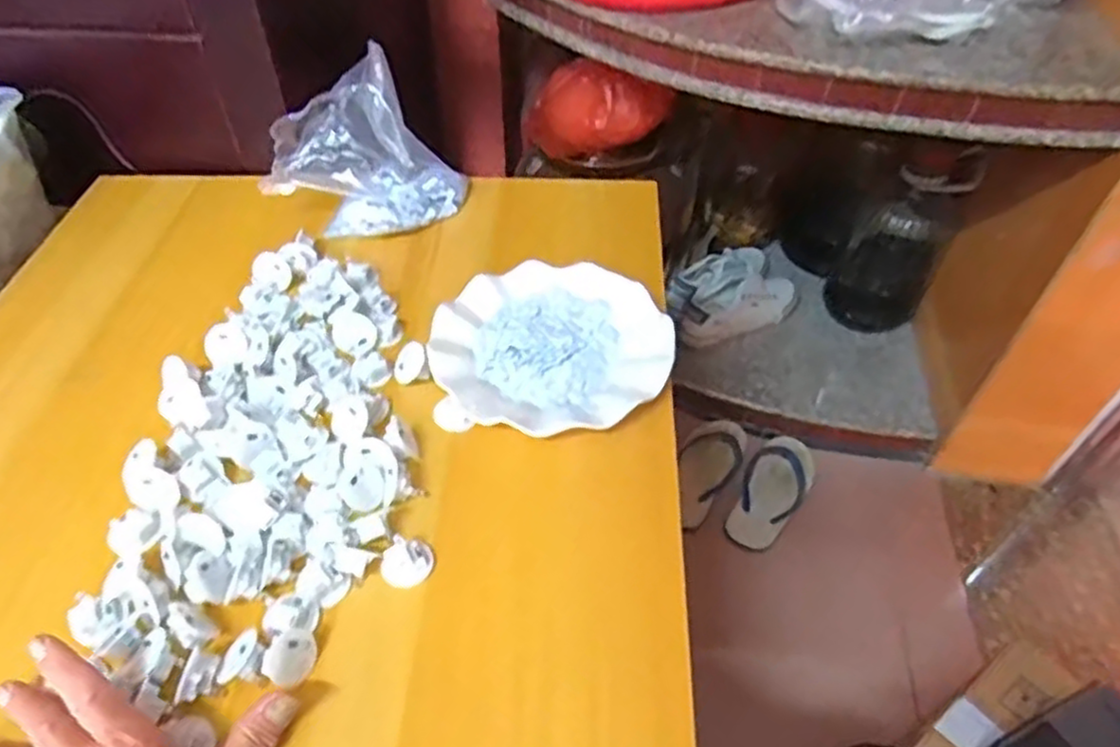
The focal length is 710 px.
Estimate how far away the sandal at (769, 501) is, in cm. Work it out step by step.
Opposite edges: (796, 439), (742, 548)
True size ≈ 19.4 cm
Size in the image = √((796 - 742)² + (548 - 439)²) = 122 px
Distance = focal length · true size / size in the image = 710 · 19.4 / 122 = 112.9 cm
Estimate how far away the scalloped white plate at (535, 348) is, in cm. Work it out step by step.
Opposite edges: (426, 348), (675, 348)
True size ≈ 19.3 cm
Size in the image = 675 - 426 = 249 px
Distance = focal length · true size / size in the image = 710 · 19.3 / 249 = 55.0 cm
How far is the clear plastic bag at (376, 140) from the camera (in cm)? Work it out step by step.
Opposite edges: (356, 63), (455, 215)
True size ≈ 16.9 cm
Size in the image = √((455 - 356)² + (215 - 63)²) = 181 px
Distance = focal length · true size / size in the image = 710 · 16.9 / 181 = 66.3 cm
